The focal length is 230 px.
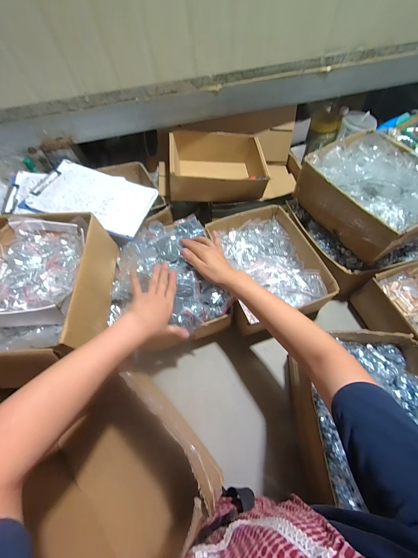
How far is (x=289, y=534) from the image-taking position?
23.4cm

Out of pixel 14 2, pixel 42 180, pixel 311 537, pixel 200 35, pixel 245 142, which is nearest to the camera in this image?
pixel 311 537

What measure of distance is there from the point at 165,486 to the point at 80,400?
1.177 feet

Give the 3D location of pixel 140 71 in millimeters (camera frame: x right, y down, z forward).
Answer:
(-169, -515, 567)

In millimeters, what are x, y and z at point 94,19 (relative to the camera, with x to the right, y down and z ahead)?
(-244, -553, 487)

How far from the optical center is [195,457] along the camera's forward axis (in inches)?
12.71

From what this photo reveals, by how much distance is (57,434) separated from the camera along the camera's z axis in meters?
0.248

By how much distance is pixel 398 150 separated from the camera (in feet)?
1.971

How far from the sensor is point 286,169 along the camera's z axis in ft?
2.750

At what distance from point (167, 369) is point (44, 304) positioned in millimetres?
317

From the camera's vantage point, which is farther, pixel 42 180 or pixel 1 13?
pixel 42 180

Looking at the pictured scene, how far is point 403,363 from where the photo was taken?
490 millimetres

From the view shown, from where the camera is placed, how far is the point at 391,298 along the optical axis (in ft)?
1.801

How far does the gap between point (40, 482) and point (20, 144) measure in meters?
0.833

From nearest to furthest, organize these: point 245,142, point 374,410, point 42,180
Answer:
point 374,410 → point 42,180 → point 245,142

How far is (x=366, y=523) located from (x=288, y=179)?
2.843 ft

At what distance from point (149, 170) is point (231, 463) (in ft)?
3.031

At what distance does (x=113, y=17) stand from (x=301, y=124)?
0.641 meters

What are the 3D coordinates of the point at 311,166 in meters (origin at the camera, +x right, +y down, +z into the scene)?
(0.261, -0.287, 0.583)

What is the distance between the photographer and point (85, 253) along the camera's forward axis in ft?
1.528

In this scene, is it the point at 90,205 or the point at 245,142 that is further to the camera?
the point at 245,142

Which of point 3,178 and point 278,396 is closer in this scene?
point 278,396

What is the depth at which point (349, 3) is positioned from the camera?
54.8 centimetres
